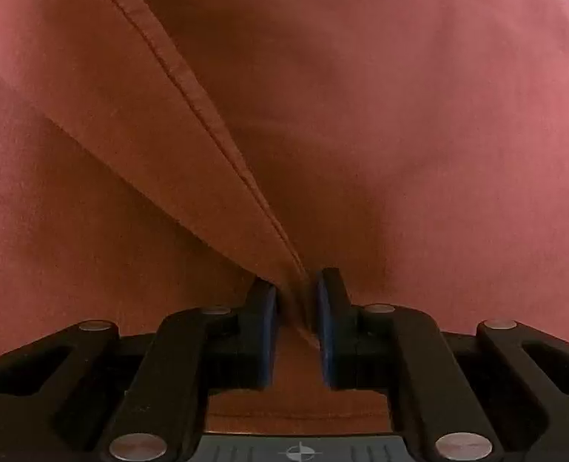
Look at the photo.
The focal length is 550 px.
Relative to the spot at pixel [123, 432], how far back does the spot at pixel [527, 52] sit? About 11.3cm.
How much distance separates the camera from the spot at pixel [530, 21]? About 18.5cm.
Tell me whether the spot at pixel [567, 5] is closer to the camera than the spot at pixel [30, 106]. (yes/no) No.
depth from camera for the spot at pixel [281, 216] About 15.7cm.
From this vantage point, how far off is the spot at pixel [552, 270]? About 15.3cm.
